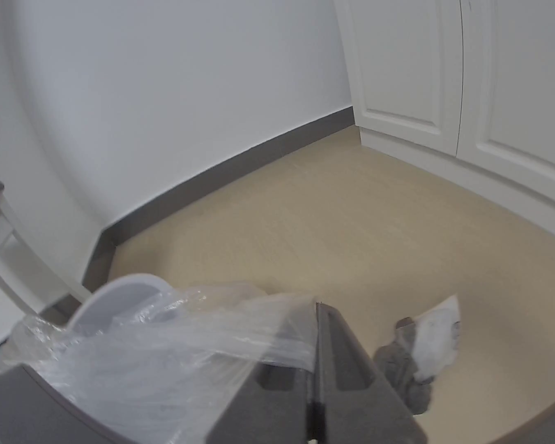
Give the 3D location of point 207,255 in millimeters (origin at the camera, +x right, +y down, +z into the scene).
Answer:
(-190, 92, 576)

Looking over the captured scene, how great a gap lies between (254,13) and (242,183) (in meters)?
0.627

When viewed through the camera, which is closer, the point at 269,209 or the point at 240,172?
the point at 269,209

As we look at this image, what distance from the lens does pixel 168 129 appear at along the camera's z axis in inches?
25.87

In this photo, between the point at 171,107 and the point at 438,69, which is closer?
the point at 438,69

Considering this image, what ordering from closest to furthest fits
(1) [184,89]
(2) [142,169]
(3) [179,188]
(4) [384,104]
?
(4) [384,104], (1) [184,89], (2) [142,169], (3) [179,188]

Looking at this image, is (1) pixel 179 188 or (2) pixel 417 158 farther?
(1) pixel 179 188

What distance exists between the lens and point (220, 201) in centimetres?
76.9

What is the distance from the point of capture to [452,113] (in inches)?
13.29

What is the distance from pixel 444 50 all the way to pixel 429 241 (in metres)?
0.411

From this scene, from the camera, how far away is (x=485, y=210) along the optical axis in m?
0.349

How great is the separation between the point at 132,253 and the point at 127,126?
17.25 inches

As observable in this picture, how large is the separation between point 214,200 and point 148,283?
61.3 centimetres

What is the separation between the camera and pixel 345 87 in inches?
31.41

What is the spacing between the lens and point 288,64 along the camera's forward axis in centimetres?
67.2

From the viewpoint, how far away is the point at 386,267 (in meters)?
0.372

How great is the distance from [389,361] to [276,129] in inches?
32.13

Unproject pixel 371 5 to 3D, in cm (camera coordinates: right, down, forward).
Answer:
(21.8, -54.5, 33.5)

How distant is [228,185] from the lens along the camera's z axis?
84.6cm

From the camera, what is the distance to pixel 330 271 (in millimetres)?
414

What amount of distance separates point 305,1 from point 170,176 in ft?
2.748

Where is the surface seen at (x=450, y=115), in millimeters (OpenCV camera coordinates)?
(388, -236, 343)

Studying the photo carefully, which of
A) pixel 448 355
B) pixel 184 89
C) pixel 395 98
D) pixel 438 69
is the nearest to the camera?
pixel 448 355
